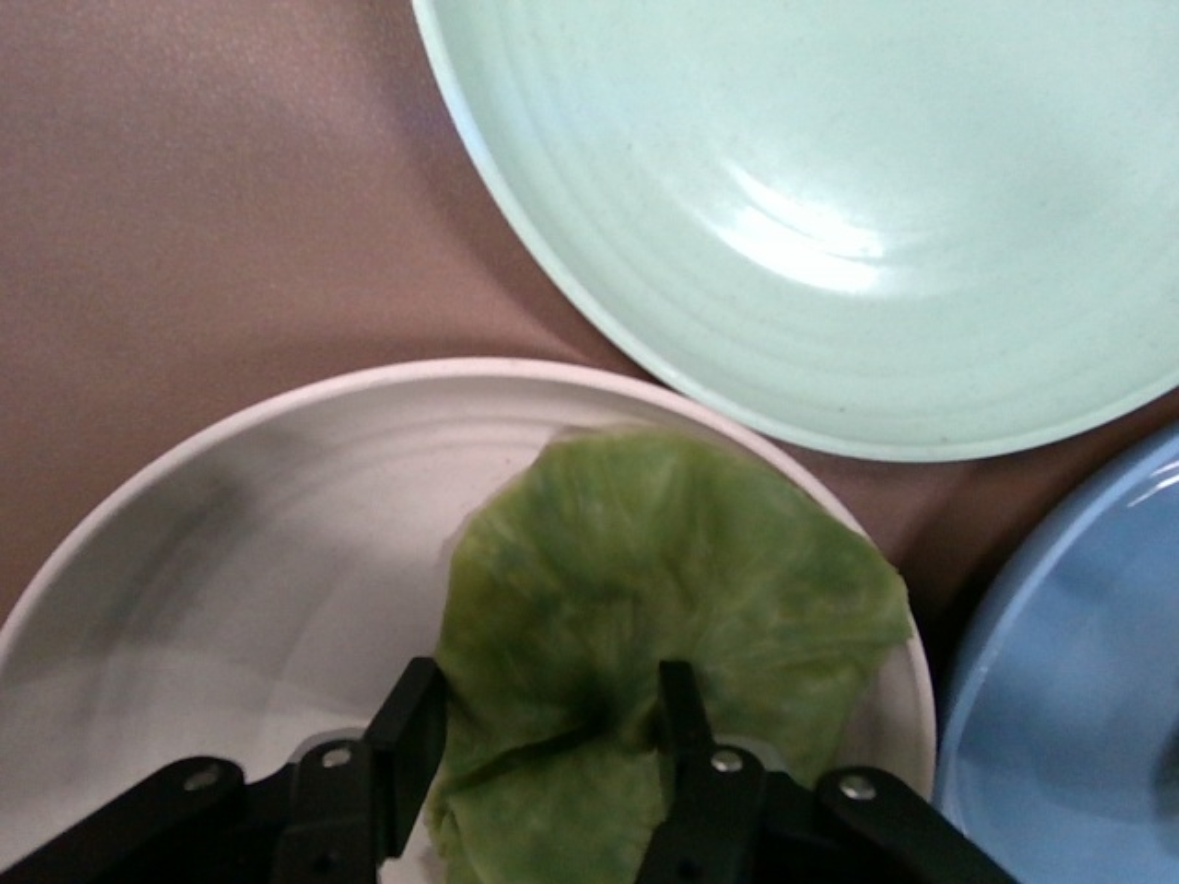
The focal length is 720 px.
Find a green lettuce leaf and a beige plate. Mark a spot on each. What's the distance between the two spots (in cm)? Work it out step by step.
Green lettuce leaf: at (680, 571), depth ~ 14.5 cm
Beige plate: at (238, 553), depth ~ 14.2 cm
Gap in the image plane ~ 8.9 cm
Depth gap = 14.5 - 14.2 = 0.3 cm
Distance = sqrt(gap in the image plane**2 + depth gap**2) = sqrt(8.9**2 + 0.3**2) = 8.9 cm
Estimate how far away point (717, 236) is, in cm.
14.3
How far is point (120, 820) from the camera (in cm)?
9.9
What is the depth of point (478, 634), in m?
0.15
